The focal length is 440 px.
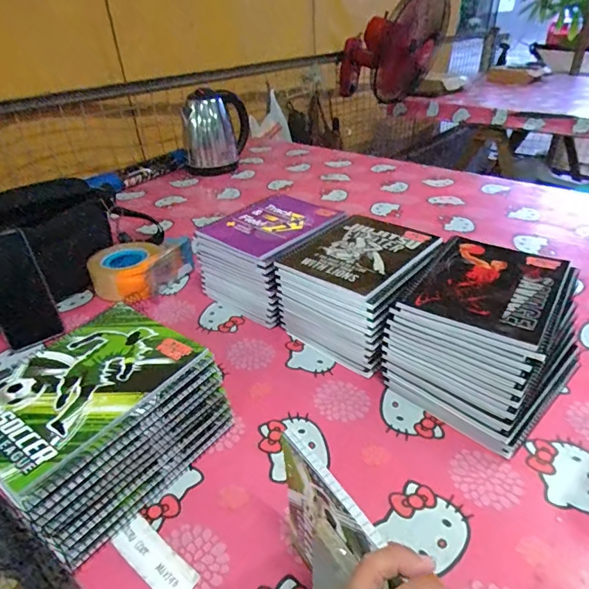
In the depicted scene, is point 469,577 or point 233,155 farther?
point 233,155

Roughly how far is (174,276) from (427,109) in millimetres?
1818

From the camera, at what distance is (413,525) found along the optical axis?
15.82 inches

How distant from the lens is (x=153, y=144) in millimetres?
1433

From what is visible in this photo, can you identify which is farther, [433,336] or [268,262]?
[268,262]

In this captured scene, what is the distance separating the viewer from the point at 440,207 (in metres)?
1.024

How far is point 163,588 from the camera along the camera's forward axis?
0.369 meters

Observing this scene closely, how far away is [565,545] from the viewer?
383mm

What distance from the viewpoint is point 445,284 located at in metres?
0.521

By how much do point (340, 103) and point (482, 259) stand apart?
5.297 ft

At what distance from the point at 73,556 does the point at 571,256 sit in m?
0.864

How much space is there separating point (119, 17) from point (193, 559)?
1.495 metres

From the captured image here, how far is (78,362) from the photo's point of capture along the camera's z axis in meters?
0.443

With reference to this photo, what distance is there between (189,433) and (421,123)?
212.5 centimetres

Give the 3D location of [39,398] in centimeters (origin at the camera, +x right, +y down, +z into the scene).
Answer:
(-23.3, 9.5, 40.2)

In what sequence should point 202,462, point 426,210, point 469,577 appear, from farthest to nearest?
1. point 426,210
2. point 202,462
3. point 469,577

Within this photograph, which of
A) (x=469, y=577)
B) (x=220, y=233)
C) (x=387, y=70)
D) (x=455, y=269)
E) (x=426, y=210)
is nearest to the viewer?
(x=469, y=577)

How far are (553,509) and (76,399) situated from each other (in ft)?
1.487

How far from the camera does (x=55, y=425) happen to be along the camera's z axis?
37.5cm

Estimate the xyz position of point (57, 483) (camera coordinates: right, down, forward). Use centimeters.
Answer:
(-18.4, 14.7, 34.3)

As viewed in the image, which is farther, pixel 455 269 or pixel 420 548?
pixel 455 269

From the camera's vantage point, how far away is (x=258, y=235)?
26.46 inches

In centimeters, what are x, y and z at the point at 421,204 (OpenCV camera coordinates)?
(30.2, -21.3, 104.0)
